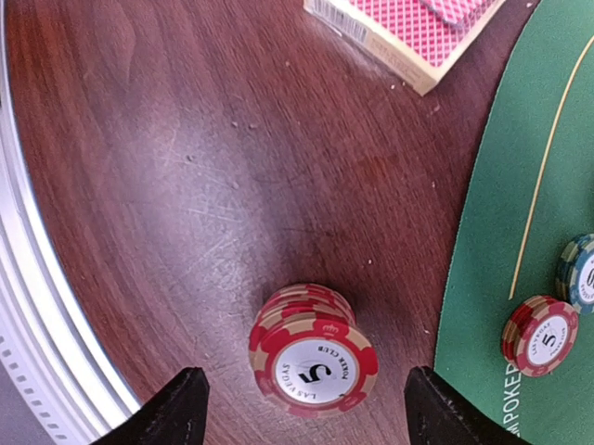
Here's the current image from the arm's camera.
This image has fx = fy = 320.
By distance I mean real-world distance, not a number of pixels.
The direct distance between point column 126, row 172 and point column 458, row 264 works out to fifteen centimetres.
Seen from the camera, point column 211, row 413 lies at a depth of fourteen centimetres.
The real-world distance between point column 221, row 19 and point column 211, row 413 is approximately twenty centimetres.
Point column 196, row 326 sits fourteen centimetres from the camera.
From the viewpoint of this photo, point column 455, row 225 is twelve centimetres away.
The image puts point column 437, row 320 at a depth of thirteen centimetres.
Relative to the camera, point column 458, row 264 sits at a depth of twelve centimetres.
